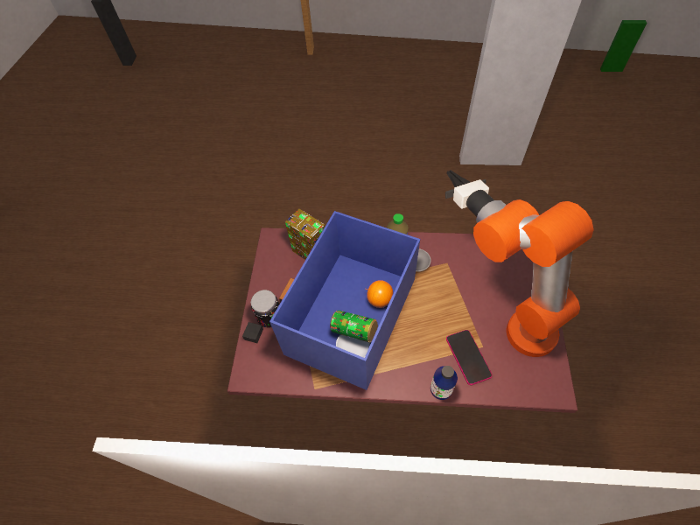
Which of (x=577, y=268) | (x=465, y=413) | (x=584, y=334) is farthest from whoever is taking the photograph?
(x=577, y=268)

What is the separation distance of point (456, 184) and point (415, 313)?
16.03 inches

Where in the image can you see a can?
(353, 325)

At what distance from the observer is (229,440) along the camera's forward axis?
2056 millimetres

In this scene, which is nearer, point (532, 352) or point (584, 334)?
point (532, 352)

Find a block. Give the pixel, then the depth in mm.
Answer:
(253, 332), 1374 mm

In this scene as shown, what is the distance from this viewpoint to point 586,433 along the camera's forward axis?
6.595ft

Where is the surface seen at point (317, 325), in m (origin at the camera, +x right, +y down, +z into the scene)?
(-0.097, 0.186, 1.405)

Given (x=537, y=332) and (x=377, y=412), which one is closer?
(x=537, y=332)

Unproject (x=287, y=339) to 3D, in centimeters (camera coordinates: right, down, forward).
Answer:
(-16.2, 19.9, 122.9)

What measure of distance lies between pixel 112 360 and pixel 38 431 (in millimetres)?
414

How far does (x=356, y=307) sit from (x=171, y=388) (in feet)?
4.022

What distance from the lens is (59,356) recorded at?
230.4 cm

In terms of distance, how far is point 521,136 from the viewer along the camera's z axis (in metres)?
2.656

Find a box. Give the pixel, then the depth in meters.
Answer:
[303, 232], 1.398 meters

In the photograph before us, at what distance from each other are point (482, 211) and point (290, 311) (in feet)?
1.834

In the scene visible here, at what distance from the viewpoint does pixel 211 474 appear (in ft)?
2.786

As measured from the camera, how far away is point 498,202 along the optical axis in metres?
1.127

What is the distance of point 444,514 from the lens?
1160mm

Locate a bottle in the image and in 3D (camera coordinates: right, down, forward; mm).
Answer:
(444, 382), at (236, 302, 1186)

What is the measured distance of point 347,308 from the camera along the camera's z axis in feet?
4.694
